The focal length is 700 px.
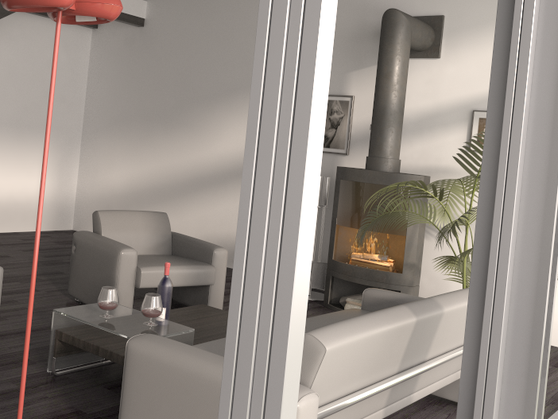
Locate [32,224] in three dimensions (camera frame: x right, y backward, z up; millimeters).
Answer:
(-3098, -8764, -195)

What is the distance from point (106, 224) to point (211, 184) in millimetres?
2478

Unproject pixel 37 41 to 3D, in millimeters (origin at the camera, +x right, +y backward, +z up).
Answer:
(-2977, -8409, 2062)

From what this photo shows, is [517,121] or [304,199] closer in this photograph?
[304,199]

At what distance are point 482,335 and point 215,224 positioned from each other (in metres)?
5.32

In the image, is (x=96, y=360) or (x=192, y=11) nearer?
(x=96, y=360)

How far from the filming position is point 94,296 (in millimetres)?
5149

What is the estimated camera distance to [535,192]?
8.76 ft

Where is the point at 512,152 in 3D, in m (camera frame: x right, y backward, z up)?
(0.86, -2.66, 0.21)

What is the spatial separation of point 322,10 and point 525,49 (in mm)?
1553

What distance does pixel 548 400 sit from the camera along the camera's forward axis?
4.44 meters

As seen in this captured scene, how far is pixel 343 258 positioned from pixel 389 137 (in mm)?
1209

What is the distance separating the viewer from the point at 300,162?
1.36m

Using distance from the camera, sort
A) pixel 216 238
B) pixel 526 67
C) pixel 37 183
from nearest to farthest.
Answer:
pixel 526 67 → pixel 216 238 → pixel 37 183

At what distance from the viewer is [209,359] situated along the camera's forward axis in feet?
8.61

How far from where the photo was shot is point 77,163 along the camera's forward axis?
919cm

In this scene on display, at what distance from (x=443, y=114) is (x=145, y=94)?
150 inches

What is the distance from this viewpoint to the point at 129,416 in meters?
2.79

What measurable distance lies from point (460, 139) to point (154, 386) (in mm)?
4266

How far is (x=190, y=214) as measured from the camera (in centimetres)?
806

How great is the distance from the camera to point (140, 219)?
225 inches

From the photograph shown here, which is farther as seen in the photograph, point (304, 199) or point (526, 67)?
point (526, 67)

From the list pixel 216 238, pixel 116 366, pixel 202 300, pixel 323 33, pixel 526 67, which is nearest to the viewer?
pixel 323 33
